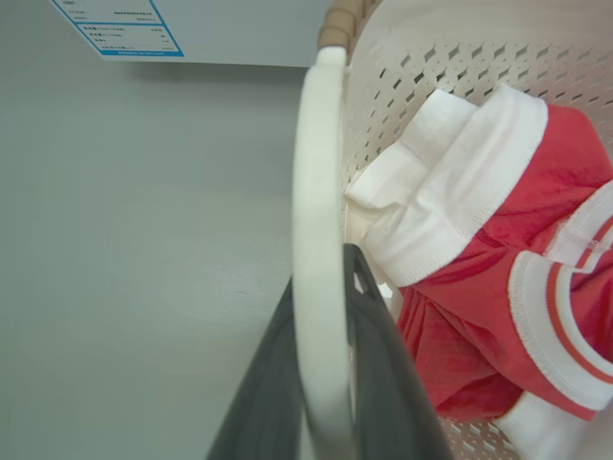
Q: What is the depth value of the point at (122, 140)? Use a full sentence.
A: The distance between the lens and the point at (122, 140) is 0.252 m.
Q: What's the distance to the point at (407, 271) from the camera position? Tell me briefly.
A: The depth of the point at (407, 271) is 0.162 m.
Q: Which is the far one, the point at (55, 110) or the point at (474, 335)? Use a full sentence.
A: Out of the point at (55, 110) and the point at (474, 335), the one further from the camera is the point at (55, 110).
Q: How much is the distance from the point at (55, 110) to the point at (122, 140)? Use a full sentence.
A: Taking depth into account, the point at (55, 110) and the point at (122, 140) are 0.058 m apart.
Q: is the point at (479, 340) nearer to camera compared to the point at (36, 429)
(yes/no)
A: Yes.
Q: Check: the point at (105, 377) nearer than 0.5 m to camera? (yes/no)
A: Yes.
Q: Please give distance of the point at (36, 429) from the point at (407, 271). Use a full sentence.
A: The point at (407, 271) lies at a distance from the point at (36, 429) of about 0.271 m.
